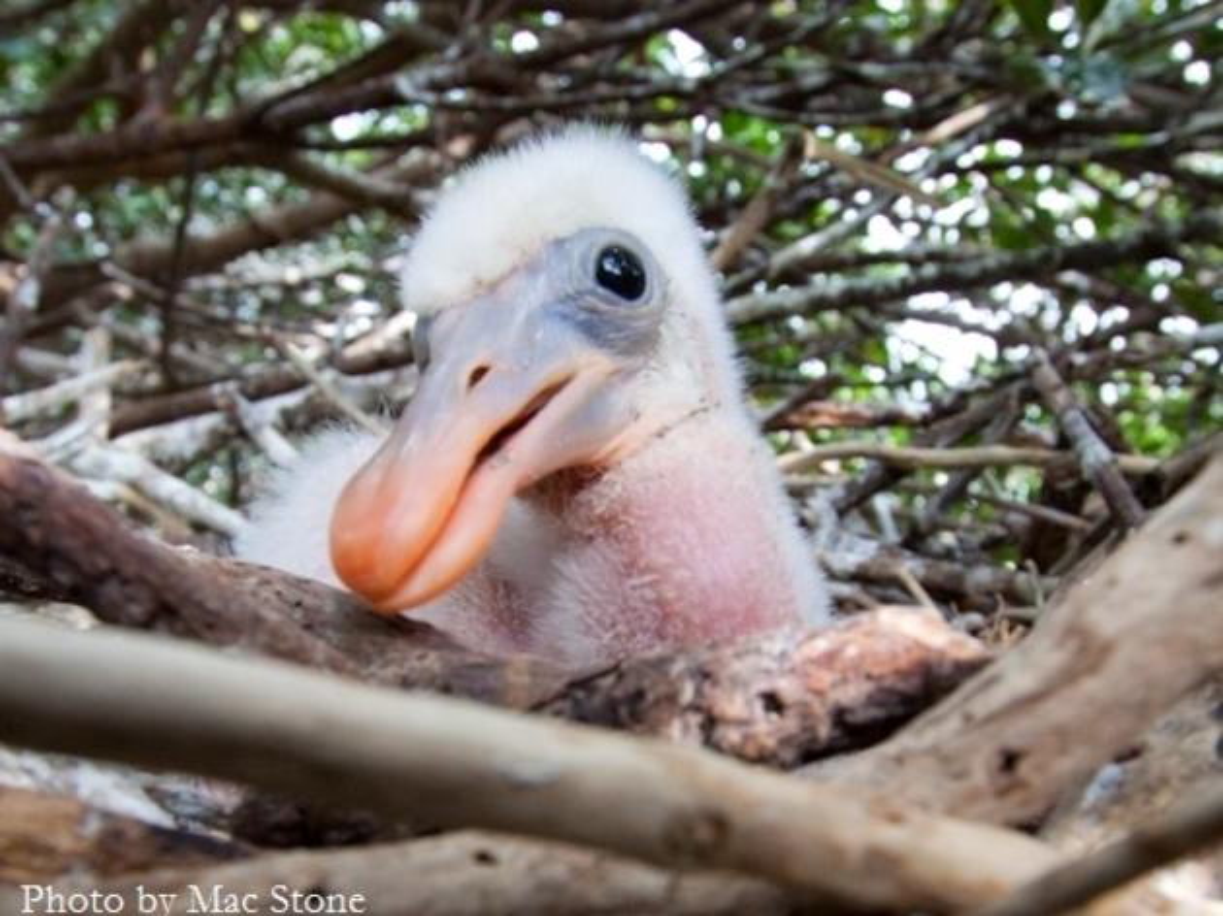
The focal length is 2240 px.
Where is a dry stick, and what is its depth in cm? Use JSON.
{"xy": [948, 457], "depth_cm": 88.3}
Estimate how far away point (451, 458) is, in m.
0.69
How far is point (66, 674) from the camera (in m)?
0.40
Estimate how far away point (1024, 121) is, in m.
1.14
